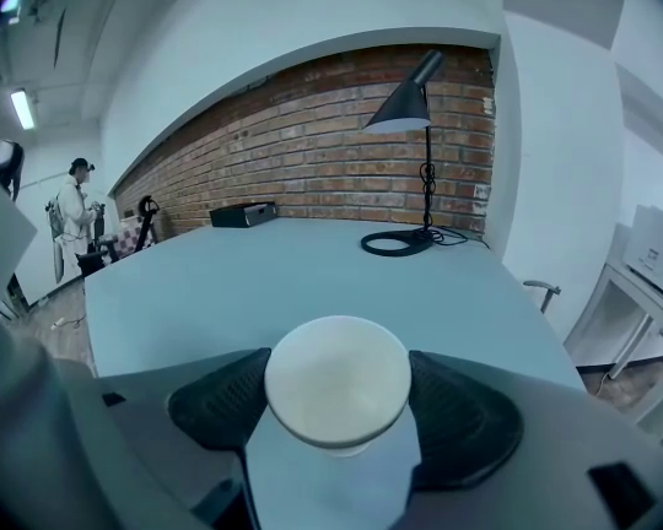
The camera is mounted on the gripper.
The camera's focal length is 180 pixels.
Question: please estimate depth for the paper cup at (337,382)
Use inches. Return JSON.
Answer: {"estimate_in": 3.0}

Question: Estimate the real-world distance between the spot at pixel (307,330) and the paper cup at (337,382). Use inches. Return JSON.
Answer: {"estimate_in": 1.2}

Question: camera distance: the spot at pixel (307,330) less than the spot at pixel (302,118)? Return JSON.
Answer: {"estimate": true}

